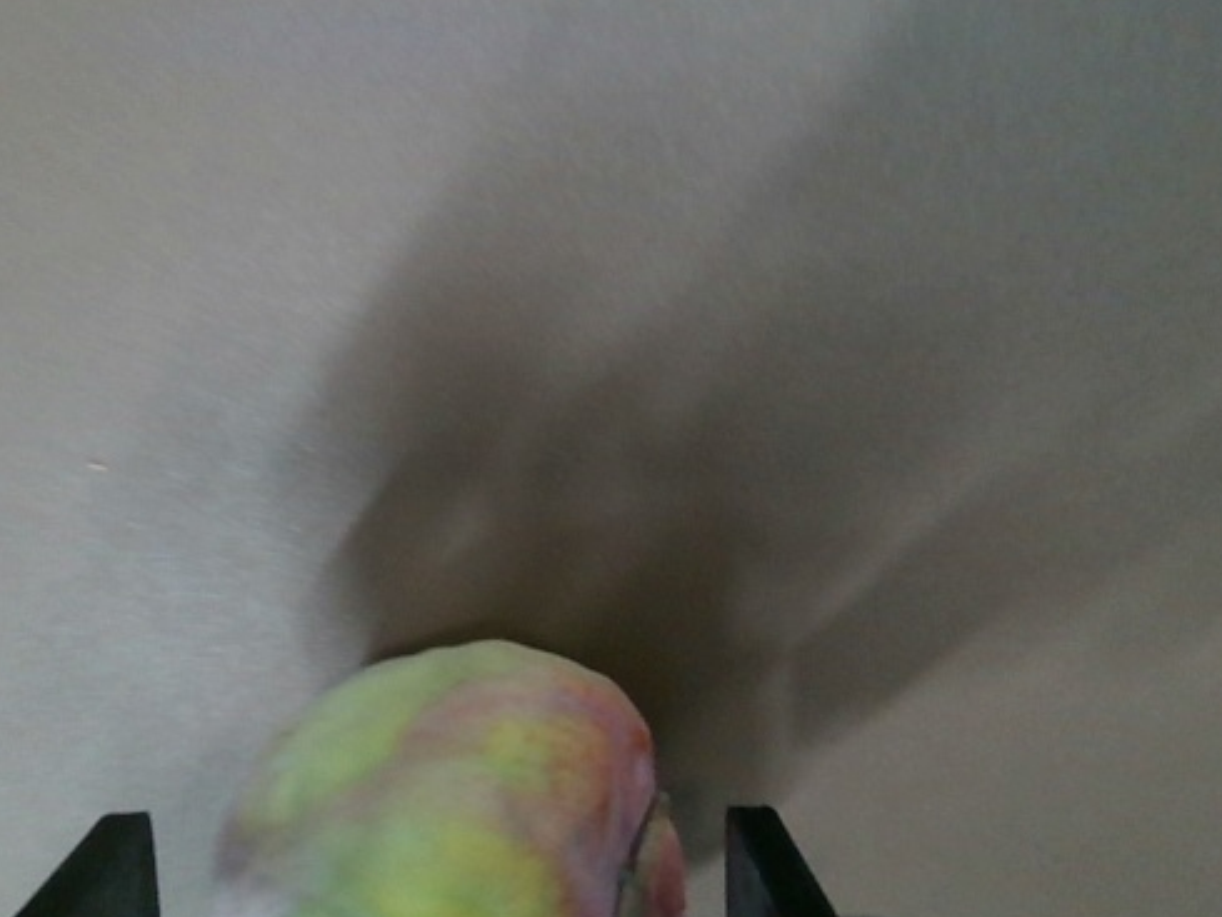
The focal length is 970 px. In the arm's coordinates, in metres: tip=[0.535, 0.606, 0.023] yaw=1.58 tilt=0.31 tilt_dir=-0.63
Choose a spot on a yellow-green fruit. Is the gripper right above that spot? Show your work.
Yellow-green fruit: pixel (451, 875)
Where the gripper would land: (468, 752)
Offset right in the picture: about 0.011 m
Offset up in the picture: about 0.027 m, after correcting for the viewing angle (in raw pixels, the point is below the landing spot)
Picture right, in the arm's axes = (cos(yaw), sin(yaw)) = (cos(1.58), sin(1.58)) = (-0.009, 1.000)
Picture up, in the arm's axes = (-sin(yaw), cos(yaw)) = (-1.000, -0.009)
Move = offset right * picture right + offset up * picture up = 0.011 * (-0.009, 1.000) + 0.027 * (-1.000, -0.009) = (-0.027, 0.011) m
Target = tip + move = (0.535, 0.606) + (-0.027, 0.011) = (0.508, 0.617) m
Distance to move = sqrt((-0.027)^2 + 0.011^2) = 0.029 m
Lined up (within 0.02 m)? 0.029 >= 0.02, so no
